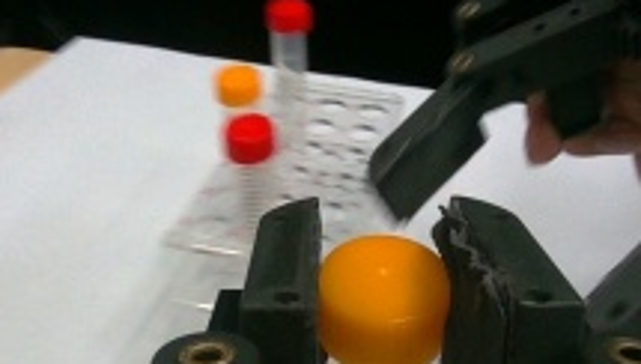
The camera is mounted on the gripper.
What distance separates point <627, 99> from the tube at <383, 308>?
[A] 7 cm
[B] 4 cm
[C] 15 cm
[D] 10 cm
=> C
What's the z-distance of the tube at <383, 308> from the camera?
[A] 9 cm
[B] 6 cm
=> A
Please report the distance between the lens and point <317, 96>.
[A] 184 cm
[B] 18 cm
[C] 38 cm
[D] 84 cm
=> C
Which is further off, point <627, 99> or point <362, 120>?
[A] point <627, 99>
[B] point <362, 120>
=> B
How far back from the lens is point <248, 10>?
[A] 13 cm
[B] 53 cm
[C] 109 cm
[D] 26 cm
=> C
